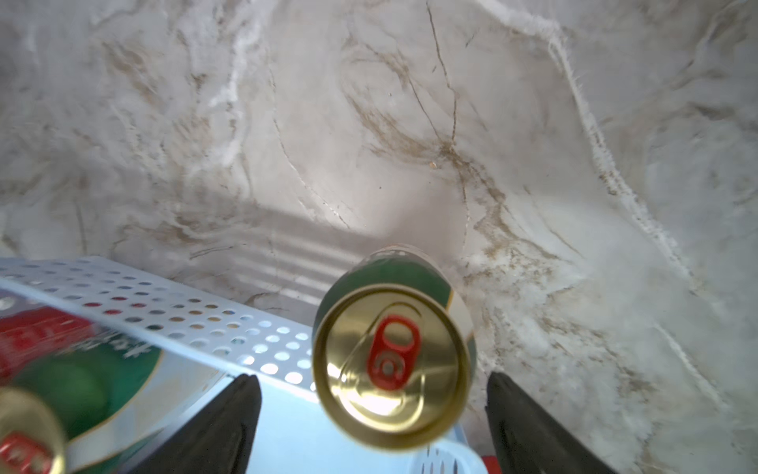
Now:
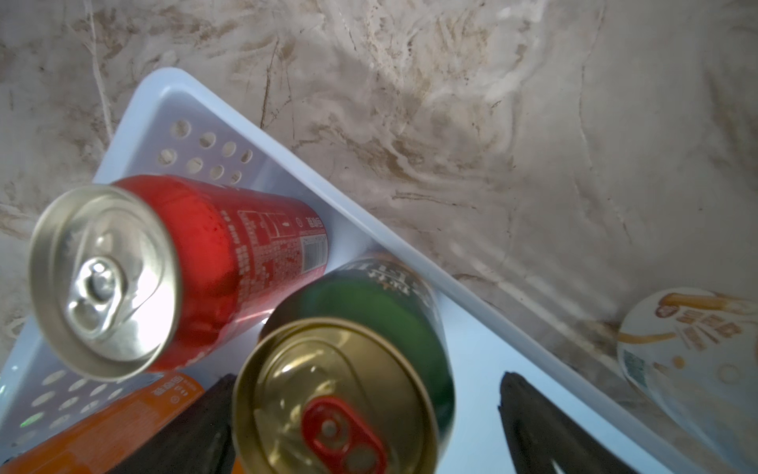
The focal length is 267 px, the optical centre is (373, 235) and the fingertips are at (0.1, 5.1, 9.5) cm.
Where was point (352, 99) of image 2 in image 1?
[138, 199]
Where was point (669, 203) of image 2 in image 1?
[360, 191]
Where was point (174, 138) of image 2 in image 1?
out of view
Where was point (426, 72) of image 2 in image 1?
[179, 161]
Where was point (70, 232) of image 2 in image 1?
out of view
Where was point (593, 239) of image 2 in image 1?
[325, 234]
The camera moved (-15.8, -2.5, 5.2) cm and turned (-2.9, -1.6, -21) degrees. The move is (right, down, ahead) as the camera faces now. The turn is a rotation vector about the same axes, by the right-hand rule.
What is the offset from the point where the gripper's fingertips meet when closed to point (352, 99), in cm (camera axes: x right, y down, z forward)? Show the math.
Match in image 1: (138, 199)
Lens distortion: small
Without the rotation = (138, 199) rotated by (2.9, 1.6, 21) degrees = (178, 106)
Parallax in x = 178 - 352 = -174 px
Pixels from centre = 178 - 373 = -195 px
Depth = (focal length * move right - pixels from centre * move ahead) / parallax = (267 * (-15.8) - (-195) * 5.2) / (-174) = (-4218.6 - (-1014)) / (-174) = -3204.6 / (-174) = 18.4 cm
Right of the camera ≈ -1.4 cm
Down from the camera ≈ -8.8 cm
From the fingertips = (right, down, depth) - fingertips = (-1.4, -8.8, 18.4) - (0.1, 5.1, 9.5) = (-1.5, -13.9, 8.9) cm
If I closed now, would that point be between the fingertips? no
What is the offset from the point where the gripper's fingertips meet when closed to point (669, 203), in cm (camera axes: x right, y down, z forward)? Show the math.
Match in image 1: (360, 191)
Lens distortion: small
Without the rotation = (360, 191) rotated by (2.9, 1.6, 21) degrees = (386, 177)
Parallax in x = 386 - 669 = -283 px
Pixels from centre = 386 - 373 = 13 px
Depth = (focal length * move right - pixels from centre * move ahead) / parallax = (267 * (-15.8) - 13 * 5.2) / (-283) = (-4218.6 - 67.6) / (-283) = -4286.2 / (-283) = 15.1 cm
Right of the camera ≈ 16.9 cm
Down from the camera ≈ -1.7 cm
From the fingertips = (right, down, depth) - fingertips = (16.9, -1.7, 15.1) - (0.1, 5.1, 9.5) = (16.8, -6.8, 5.6) cm
If I closed now, would that point be between the fingertips? no
